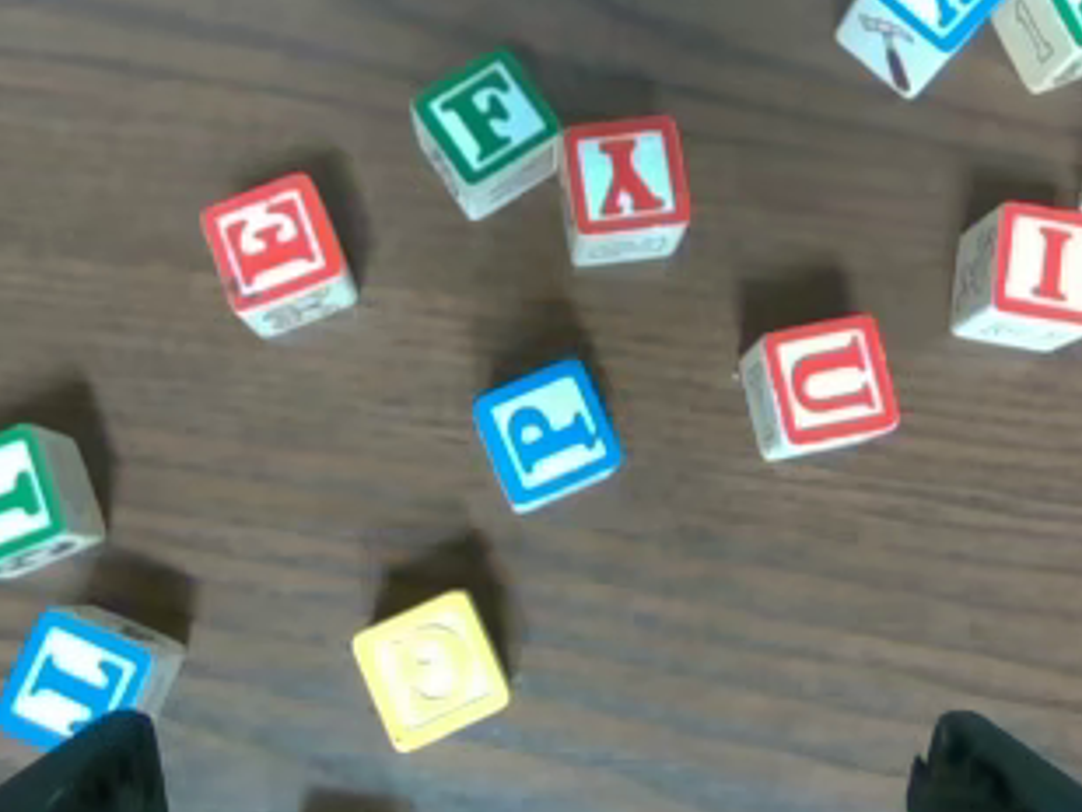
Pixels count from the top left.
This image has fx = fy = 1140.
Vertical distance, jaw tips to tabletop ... 21.3 cm.
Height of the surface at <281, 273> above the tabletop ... 3.0 cm.
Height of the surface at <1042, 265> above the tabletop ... 3.1 cm.
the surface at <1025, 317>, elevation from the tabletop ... 3.0 cm.
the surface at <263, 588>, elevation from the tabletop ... 0.0 cm.
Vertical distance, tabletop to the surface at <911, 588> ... 0.0 cm.
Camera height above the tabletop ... 31.2 cm.
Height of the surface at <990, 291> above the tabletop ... 2.9 cm.
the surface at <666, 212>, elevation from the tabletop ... 3.0 cm.
